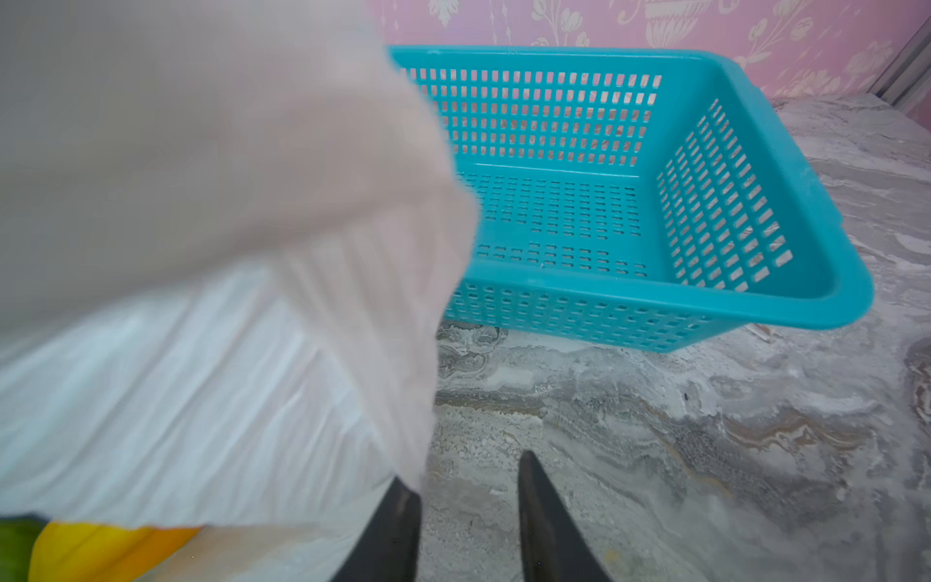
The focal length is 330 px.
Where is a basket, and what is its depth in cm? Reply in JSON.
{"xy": [661, 231], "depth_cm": 30.2}
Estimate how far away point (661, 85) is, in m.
0.304
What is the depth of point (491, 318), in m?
0.238
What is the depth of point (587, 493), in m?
0.195
